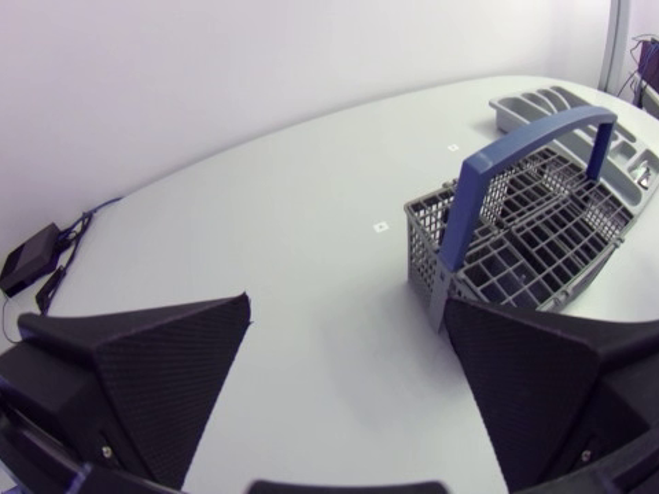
**Question:** Please verify whether the lens is less than 100cm from point (164, 87).
**Answer:** Yes.

**Question:** Is point (81, 254) nearer to the camera than point (396, 48), or the other way round?
**Answer:** point (81, 254)

**Question:** Which has more distance from the camera: point (374, 423) or point (400, 56)?
**Answer:** point (400, 56)

**Question:** How much distance separates the camera from point (363, 147) (centimeters)? Leave out the unit.
**Answer:** 55.2

**Question:** Compute the depth of point (102, 210) in camera coordinates. Give it in centimeters. Leave out the unit.
**Answer:** 60.0

